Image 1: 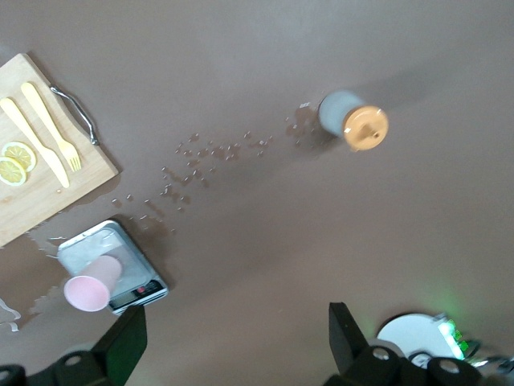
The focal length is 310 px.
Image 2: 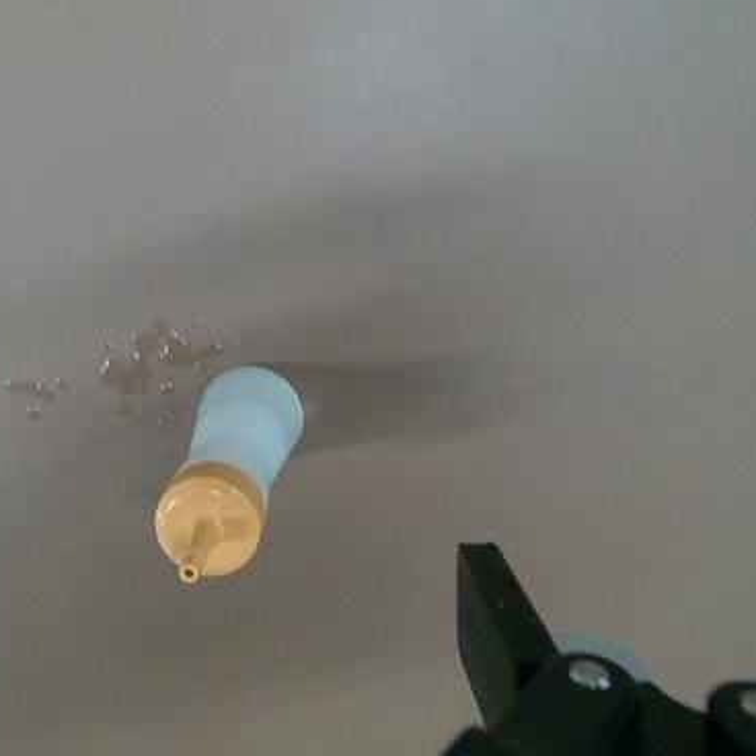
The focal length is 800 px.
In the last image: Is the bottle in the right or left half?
left
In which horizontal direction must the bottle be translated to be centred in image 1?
left
